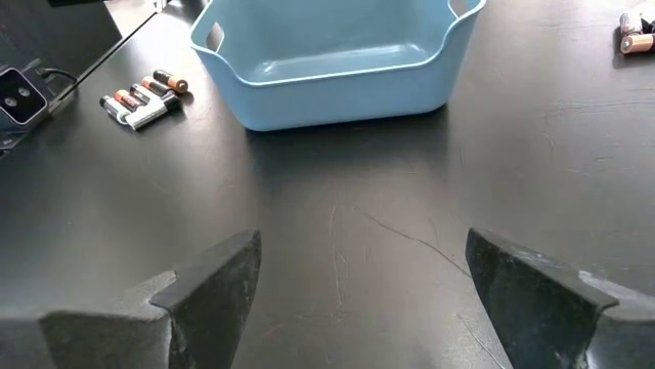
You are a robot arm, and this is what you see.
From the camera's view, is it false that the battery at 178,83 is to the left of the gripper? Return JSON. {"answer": "no"}
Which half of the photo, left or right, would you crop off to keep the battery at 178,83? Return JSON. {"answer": "right"}
